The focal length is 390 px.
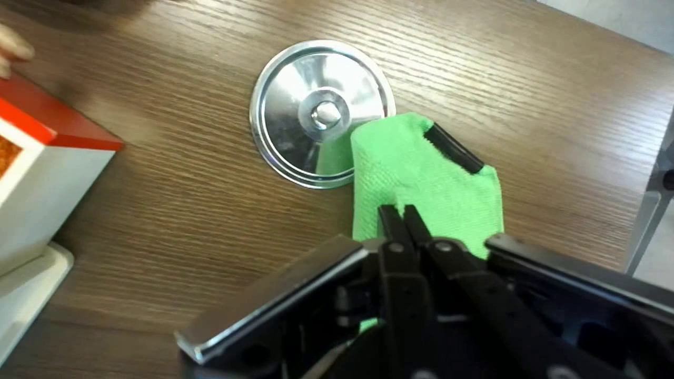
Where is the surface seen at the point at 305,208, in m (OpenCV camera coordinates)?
(-0.023, 0.013, 0.284)

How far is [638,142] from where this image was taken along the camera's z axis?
0.318 metres

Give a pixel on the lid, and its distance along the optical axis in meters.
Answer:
(284, 121), 0.271 meters

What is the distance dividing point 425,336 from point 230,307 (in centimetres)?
4.7

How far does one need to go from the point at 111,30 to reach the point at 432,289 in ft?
0.843

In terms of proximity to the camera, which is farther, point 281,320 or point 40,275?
point 40,275

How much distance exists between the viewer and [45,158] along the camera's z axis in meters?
0.171

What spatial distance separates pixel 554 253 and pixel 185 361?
4.33 inches

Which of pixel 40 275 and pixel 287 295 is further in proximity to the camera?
pixel 40 275

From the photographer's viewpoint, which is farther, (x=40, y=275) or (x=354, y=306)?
(x=40, y=275)

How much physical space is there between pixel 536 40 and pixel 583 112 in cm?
7.0

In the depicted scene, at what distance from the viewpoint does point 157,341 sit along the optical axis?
0.279m

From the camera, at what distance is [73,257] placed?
0.263 m

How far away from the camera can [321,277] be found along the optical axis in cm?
10.9

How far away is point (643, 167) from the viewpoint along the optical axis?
1.053 feet

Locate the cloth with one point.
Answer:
(453,195)

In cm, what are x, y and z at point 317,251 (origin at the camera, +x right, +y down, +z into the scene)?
(-0.6, 2.0, 12.6)

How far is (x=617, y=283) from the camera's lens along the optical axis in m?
0.106

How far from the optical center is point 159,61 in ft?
0.850
